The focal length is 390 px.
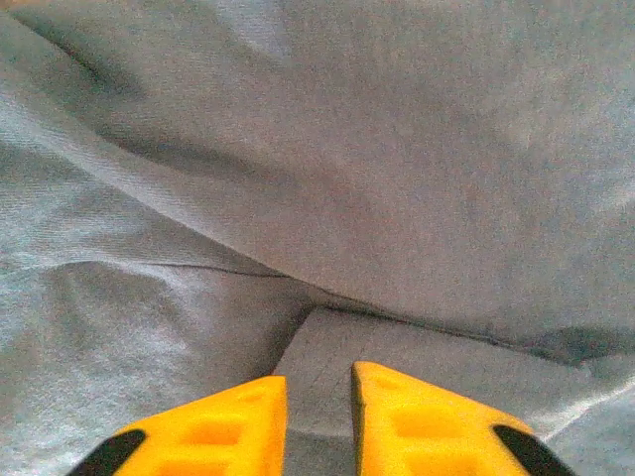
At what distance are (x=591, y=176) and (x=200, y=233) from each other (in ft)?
0.379

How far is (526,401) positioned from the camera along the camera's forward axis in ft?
0.341

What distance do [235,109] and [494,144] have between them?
73 millimetres

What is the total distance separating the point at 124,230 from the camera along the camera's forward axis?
0.366 ft

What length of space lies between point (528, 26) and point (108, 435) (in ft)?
0.583

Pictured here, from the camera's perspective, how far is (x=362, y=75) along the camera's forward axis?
0.339ft

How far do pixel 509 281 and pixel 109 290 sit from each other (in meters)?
0.123

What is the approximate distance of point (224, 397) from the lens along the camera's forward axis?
7.4 cm

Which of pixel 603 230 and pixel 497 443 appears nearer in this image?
pixel 497 443

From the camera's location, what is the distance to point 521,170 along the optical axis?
0.112 meters

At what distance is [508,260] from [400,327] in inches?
1.56

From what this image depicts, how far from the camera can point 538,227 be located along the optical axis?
117 mm

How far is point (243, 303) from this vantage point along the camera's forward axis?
0.120 m

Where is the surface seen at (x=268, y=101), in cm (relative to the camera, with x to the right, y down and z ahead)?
(-1.2, -3.7, 10.4)

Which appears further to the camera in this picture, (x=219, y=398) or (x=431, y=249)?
(x=431, y=249)

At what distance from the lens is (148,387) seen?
12.6cm

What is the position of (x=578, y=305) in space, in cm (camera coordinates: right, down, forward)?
(8.6, 2.2, 12.5)

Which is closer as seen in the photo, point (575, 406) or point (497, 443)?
point (497, 443)

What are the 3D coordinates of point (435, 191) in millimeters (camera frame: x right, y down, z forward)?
(35, -14, 113)

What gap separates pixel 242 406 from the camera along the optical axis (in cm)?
7.0

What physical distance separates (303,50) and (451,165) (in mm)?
52
